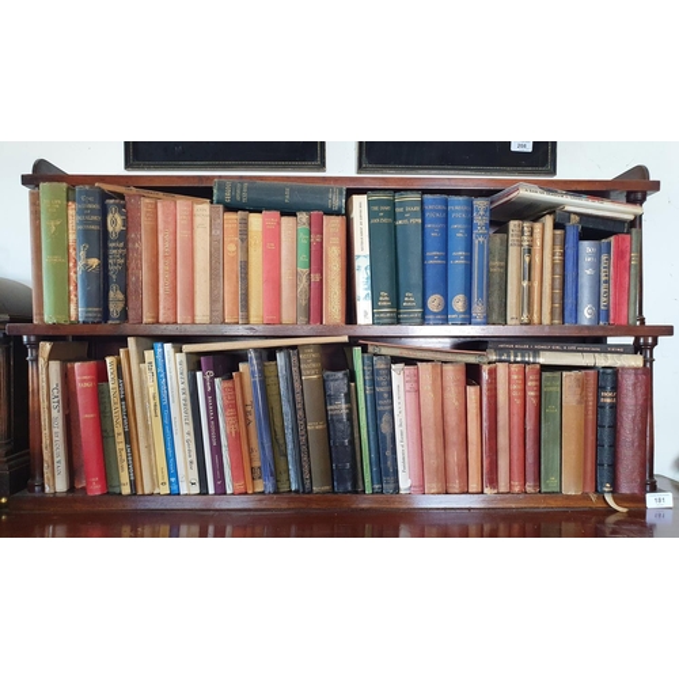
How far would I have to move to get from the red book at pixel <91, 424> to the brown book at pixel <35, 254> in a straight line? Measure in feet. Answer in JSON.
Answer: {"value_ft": 0.9}
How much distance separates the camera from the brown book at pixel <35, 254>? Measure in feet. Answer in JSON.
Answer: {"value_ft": 4.4}
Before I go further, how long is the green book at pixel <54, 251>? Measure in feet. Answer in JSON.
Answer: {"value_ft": 0.7}
